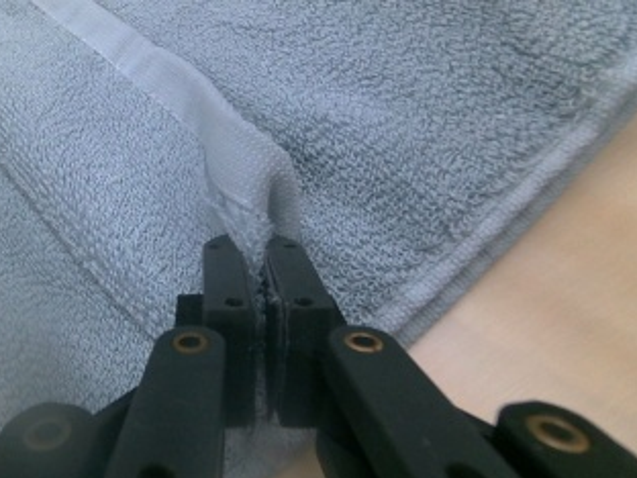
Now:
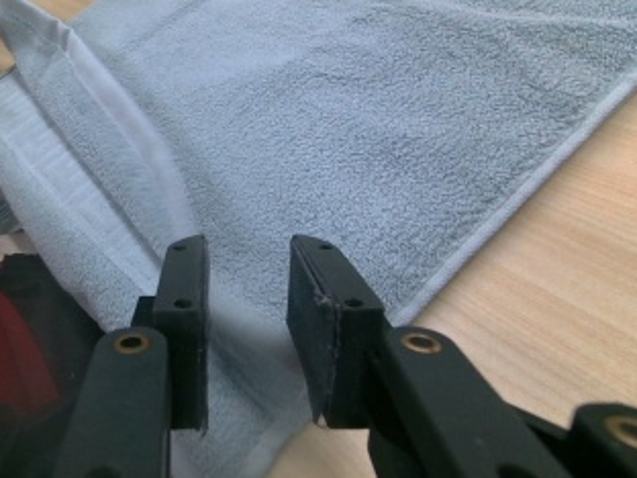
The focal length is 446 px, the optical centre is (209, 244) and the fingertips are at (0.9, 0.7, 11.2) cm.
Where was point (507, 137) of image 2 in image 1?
[468, 141]
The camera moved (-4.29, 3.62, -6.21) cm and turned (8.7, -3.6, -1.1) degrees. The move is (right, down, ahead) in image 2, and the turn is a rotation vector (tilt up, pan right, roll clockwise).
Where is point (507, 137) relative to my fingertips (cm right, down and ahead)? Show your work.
Match in image 1: (468, 141)
Lens distortion: small
With the camera's turn undone = (468, 141) rotated by (-8.7, 3.6, 1.1) degrees = (502, 213)
Disparity in y = 213 − 137 = 76 px
Pixels from centre = 213 − 244 = -31 px
Depth = (focal length × move down − pixels from centre × move ahead) ÷ disparity = (446 × 3.62 − (-31) × (-6.21)) ÷ 76 = (1614.52 − 192.51) ÷ 76 = 1422.01 ÷ 76 = 18.7 cm
Right of the camera = (x − centre x) × depth ÷ focal length = (507 − 209) × 18.7 ÷ 446 = 12.5 cm
Down from the camera = (y − centre y) × depth ÷ focal length = (137 − 244) × 18.7 ÷ 446 = -4.5 cm
From the fingertips = (right, down, depth) − fingertips = (12.5, -4.5, 18.7) − (0.9, 0.7, 11.2) = (11.6, -5.2, 7.5) cm
Would closing now pinch that exact spot? no
